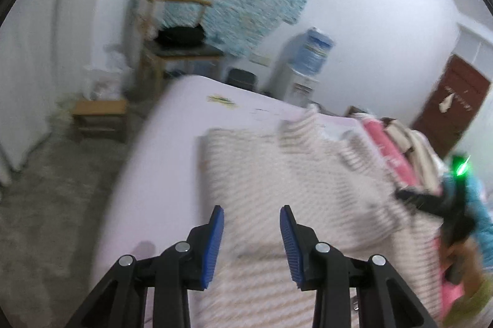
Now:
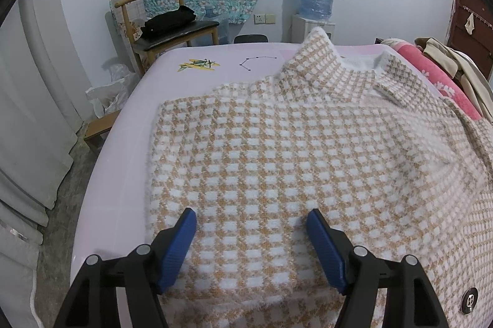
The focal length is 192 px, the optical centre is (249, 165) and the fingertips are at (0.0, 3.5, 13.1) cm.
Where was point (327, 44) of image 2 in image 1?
[316, 118]
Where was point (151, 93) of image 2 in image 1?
[184, 114]
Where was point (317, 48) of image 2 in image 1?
[309, 121]
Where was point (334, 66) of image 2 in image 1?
[316, 135]
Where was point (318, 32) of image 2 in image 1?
[313, 109]
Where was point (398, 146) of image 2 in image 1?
[343, 192]
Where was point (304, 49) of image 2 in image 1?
[302, 120]
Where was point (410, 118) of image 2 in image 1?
[355, 178]
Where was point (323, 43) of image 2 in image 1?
[314, 117]
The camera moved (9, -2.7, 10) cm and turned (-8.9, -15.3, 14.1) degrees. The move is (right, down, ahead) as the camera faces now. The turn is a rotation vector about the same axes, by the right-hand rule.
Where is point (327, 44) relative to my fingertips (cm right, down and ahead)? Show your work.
In image 1: (316, 118)
Lens distortion: too large to triangulate
Estimated depth ≈ 21.3 cm
Right of the camera ≈ 11.0 cm
Down from the camera ≈ -17.0 cm
From the fingertips = (right, down, depth) − fingertips = (11.0, -17.0, 21.3) − (0.0, 3.5, 13.1) = (11.0, -20.5, 8.2) cm
If I closed now, would that point be between the fingertips? no
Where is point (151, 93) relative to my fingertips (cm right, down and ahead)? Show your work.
In image 1: (184, 114)
Lens distortion: too large to triangulate
Estimated depth ≈ 23.0 cm
Right of the camera ≈ -13.7 cm
Down from the camera ≈ -10.1 cm
From the fingertips = (right, down, depth) − fingertips = (-13.7, -10.1, 23.0) − (0.0, 3.5, 13.1) = (-13.7, -13.6, 9.9) cm
If I closed now, would that point be between the fingertips? no
